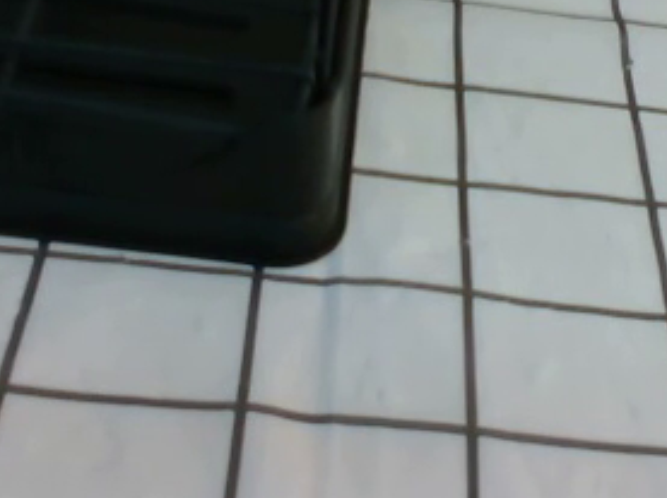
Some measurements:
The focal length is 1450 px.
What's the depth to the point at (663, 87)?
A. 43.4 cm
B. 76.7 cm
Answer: A
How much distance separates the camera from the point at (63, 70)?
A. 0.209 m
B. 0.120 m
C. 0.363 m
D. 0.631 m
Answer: C
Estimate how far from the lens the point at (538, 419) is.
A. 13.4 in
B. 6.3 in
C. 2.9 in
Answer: A
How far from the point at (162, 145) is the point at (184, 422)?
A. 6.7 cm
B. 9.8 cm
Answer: A
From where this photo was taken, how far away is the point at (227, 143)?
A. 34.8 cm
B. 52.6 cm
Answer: A
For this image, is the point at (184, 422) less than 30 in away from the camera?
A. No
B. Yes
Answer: B
